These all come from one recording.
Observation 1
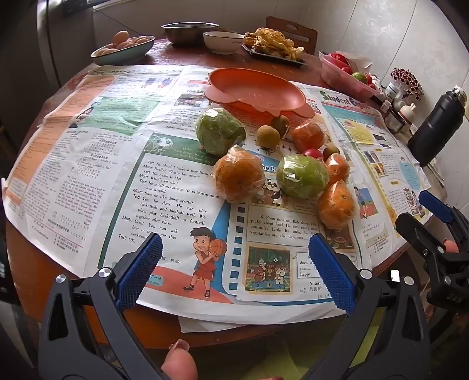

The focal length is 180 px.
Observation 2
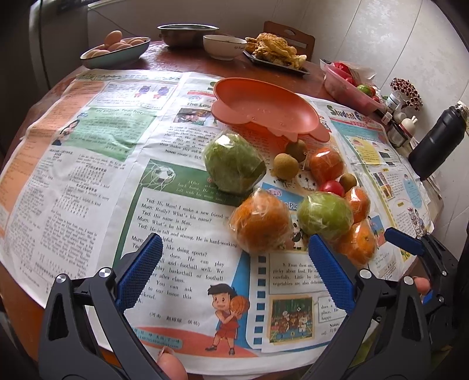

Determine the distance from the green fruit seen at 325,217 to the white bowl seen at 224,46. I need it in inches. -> 16.4 inches
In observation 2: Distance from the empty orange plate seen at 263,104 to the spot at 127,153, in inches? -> 8.2 inches
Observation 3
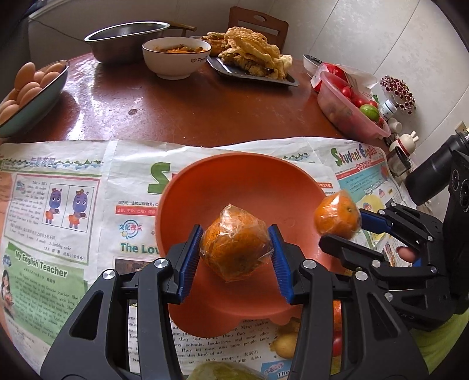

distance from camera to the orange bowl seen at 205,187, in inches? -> 5.9 inches
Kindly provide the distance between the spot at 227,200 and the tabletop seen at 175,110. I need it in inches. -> 5.5 inches
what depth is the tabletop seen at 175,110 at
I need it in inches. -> 8.3 inches
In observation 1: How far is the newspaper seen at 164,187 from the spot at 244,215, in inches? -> 3.1 inches
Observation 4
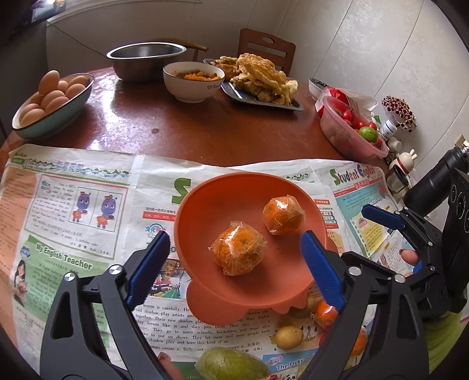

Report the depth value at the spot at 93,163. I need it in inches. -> 6.5 inches
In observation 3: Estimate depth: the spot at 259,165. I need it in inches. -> 6.7 inches
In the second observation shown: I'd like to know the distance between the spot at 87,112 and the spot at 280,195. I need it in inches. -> 11.5 inches
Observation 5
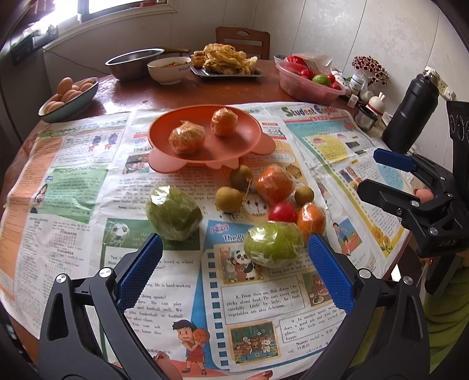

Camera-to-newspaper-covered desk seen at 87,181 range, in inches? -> 7.2 inches
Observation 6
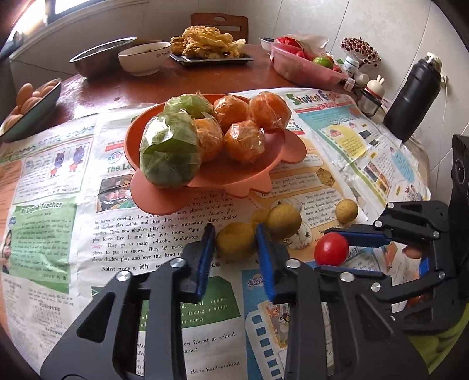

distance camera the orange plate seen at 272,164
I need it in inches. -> 5.7 inches
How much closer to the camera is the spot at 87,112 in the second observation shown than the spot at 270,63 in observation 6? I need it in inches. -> 9.6 inches
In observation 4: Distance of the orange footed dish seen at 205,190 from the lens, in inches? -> 6.8 inches
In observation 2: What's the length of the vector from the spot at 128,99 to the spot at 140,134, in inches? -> 3.9 inches
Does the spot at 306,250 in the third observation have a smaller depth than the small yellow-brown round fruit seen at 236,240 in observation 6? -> no
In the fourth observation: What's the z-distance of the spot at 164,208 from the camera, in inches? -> 6.7 inches
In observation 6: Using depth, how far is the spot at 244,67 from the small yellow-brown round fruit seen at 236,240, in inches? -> 15.9 inches
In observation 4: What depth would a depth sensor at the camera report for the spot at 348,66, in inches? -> 26.5 inches
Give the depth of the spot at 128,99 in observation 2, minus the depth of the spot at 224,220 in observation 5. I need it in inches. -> 1.2 inches
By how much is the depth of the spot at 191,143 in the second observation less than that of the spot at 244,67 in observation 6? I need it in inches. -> 6.9 inches
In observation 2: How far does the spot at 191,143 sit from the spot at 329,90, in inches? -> 17.2 inches
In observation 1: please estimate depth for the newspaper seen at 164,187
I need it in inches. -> 6.3 inches
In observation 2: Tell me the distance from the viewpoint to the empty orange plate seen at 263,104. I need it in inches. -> 10.2 inches
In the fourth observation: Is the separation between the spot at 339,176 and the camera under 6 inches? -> no
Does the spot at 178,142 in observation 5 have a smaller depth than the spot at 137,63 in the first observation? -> yes
